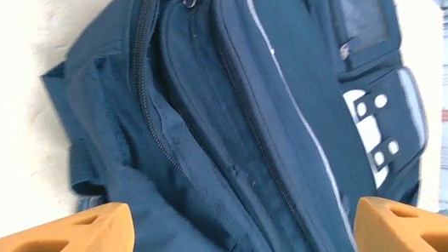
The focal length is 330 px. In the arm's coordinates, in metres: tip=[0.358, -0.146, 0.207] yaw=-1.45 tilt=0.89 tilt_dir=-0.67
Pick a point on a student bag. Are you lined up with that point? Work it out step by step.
Student bag: pixel (250, 103)
Where the gripper would land if lowered straight down: (72, 166)
Gap right in the image: about 0.078 m
Gap up in the image: about 0.042 m
Image right, in the arm's axes = (cos(yaw), sin(yaw)) = (cos(-1.45), sin(-1.45)) = (0.121, -0.993)
Image up, in the arm's axes = (-sin(yaw), cos(yaw)) = (0.993, 0.121)
Move = gap right * image right + gap up * image up = 0.078 * (0.121, -0.993) + 0.042 * (0.993, 0.121) = (0.051, -0.072) m
Target = tip + move = (0.358, -0.146) + (0.051, -0.072) = (0.409, -0.218) m
Distance to move = sqrt(0.051^2 + (-0.072)^2) = 0.088 m
Lined up (within 0.02 m)? 0.088 >= 0.02, so no
